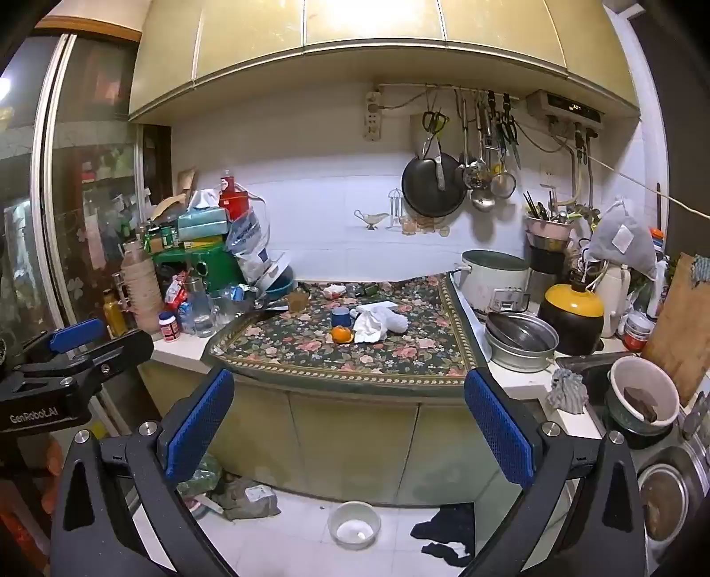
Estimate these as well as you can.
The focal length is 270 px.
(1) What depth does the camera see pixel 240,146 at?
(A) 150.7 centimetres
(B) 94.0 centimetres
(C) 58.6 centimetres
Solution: B
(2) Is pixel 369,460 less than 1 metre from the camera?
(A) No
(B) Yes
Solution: B
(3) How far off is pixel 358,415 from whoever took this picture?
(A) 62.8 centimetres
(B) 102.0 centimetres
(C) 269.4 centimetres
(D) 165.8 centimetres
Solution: A
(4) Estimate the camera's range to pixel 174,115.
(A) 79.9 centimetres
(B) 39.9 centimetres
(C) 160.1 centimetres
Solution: A
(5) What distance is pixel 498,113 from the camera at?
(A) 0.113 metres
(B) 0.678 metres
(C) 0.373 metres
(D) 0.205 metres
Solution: B
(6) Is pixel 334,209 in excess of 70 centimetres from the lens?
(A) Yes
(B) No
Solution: A
